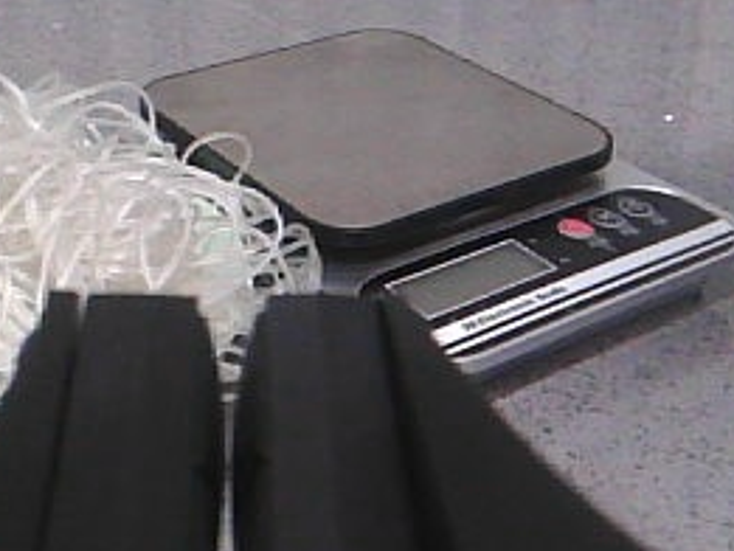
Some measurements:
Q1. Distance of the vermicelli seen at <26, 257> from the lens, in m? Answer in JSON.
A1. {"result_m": 0.37}

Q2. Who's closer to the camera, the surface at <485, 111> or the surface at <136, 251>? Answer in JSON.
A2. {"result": "surface at <136, 251>"}

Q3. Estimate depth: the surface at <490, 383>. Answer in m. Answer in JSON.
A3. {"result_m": 0.43}

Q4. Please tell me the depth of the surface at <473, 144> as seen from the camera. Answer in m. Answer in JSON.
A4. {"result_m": 0.49}

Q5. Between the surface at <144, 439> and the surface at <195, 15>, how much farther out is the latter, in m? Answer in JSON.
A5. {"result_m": 0.62}

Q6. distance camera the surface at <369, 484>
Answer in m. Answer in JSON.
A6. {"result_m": 0.09}

